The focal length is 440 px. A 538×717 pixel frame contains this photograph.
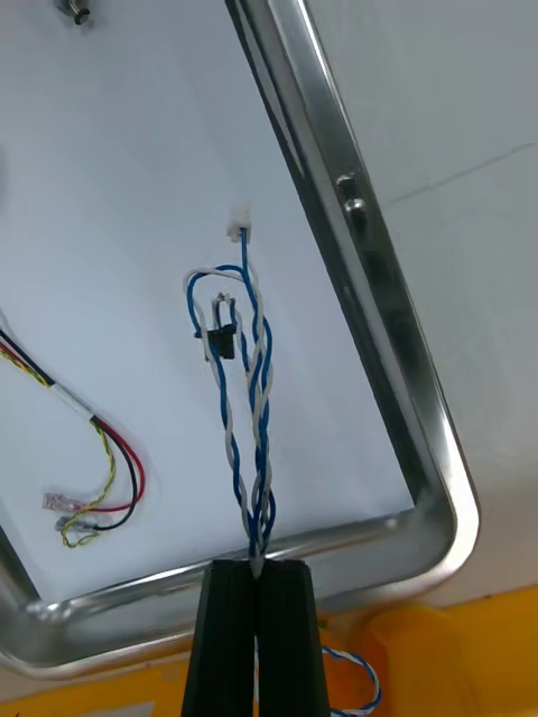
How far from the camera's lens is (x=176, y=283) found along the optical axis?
19.2cm

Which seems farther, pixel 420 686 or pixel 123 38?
pixel 420 686

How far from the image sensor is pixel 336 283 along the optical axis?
183 millimetres

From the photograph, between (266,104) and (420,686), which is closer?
(266,104)

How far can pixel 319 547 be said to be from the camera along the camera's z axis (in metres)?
0.216

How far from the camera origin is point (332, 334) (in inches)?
7.46

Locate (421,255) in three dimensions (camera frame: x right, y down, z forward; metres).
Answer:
(0.067, -0.042, 0.181)

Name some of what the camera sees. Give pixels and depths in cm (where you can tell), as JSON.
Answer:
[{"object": "shiny metal tray", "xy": [376, 304], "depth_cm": 15.9}, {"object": "cable", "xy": [249, 391]}]

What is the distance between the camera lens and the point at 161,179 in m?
0.181

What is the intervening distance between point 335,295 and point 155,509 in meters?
0.140

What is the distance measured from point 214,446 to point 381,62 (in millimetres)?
173

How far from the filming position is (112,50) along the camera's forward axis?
16.9 cm

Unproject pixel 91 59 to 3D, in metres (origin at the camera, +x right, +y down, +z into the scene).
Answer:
(-0.066, -0.117, 0.171)

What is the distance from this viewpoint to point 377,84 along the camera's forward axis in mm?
165

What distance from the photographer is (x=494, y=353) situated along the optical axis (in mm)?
189

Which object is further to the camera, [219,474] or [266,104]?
[219,474]

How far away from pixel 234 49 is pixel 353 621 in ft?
0.887

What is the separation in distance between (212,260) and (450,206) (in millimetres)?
98
